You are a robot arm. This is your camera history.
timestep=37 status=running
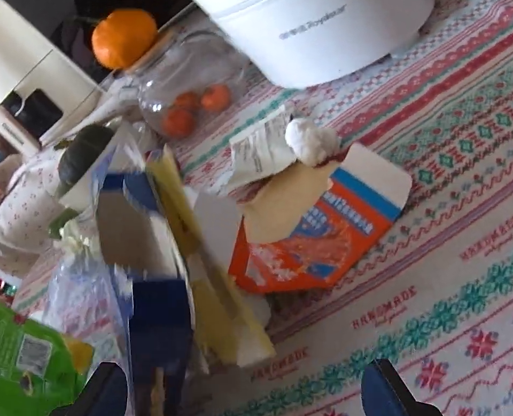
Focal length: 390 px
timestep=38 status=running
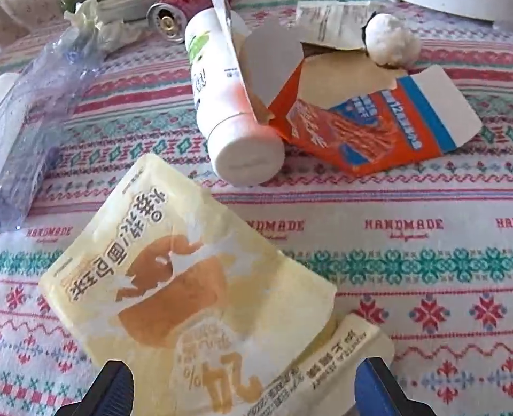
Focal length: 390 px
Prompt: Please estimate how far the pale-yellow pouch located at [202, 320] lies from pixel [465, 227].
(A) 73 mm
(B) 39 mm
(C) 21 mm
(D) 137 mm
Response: (D)

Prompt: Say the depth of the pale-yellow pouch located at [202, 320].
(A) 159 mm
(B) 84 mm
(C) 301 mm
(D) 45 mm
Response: (A)

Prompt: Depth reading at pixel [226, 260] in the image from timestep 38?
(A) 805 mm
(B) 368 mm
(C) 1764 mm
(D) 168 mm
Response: (D)

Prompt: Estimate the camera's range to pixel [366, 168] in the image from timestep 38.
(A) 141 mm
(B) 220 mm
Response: (B)

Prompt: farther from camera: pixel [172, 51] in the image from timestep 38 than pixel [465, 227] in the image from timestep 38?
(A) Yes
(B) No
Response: (A)

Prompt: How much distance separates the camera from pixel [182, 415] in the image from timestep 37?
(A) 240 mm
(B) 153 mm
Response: (A)

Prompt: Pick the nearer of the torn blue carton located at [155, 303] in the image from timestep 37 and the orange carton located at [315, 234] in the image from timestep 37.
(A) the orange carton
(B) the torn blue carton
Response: (B)

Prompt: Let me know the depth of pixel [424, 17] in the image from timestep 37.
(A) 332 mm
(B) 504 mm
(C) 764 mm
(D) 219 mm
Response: (A)

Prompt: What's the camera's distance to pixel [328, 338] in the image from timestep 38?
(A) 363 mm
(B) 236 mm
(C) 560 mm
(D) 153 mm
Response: (D)

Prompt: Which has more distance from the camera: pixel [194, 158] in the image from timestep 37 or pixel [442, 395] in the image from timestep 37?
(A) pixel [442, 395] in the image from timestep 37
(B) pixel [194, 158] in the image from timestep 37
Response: (B)

